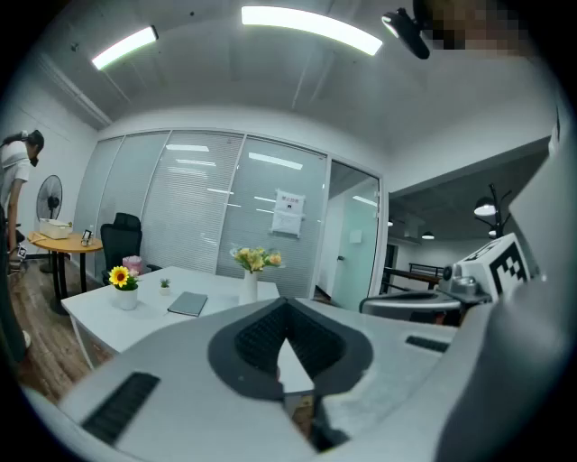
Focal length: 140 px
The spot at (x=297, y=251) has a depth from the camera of 1.56 meters.
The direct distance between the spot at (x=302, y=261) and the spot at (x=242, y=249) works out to 1.06 meters.
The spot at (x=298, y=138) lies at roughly 1.65 meters from the camera.
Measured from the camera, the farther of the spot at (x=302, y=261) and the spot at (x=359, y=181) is the spot at (x=359, y=181).
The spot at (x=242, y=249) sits 0.62 meters from the camera.
